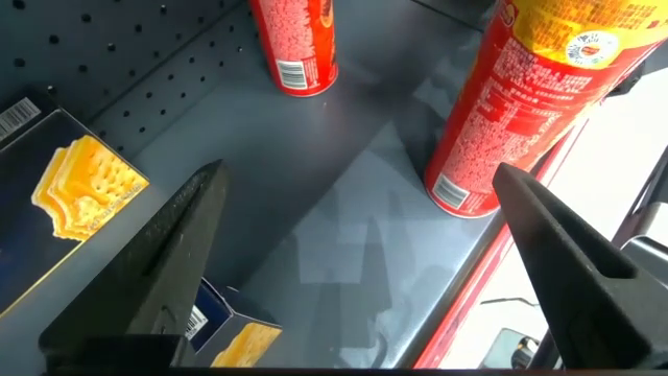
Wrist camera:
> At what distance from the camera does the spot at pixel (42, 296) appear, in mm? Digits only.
265
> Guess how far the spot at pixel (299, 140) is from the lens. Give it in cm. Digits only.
30
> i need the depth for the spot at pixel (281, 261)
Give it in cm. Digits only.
26
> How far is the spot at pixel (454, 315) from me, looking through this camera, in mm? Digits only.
247
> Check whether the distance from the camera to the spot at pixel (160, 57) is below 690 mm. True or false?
True
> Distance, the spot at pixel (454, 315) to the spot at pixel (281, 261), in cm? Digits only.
13
